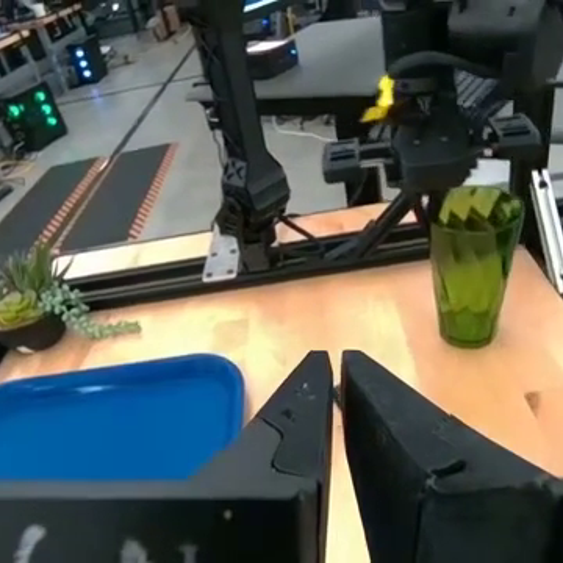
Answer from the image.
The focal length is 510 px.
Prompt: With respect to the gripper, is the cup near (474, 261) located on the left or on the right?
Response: Measured against the claw, the cup near (474, 261) lies right.

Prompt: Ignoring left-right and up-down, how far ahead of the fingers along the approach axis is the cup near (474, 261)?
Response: Along where the gripper points, the separation between its tips and the cup near (474, 261) is 0.365 m.

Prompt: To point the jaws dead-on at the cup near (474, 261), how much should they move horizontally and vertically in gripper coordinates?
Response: In the gripper's frame, pointing the fingers straight at the cup near (474, 261) calls for a shift of 0.162 m right and 0.088 m down.

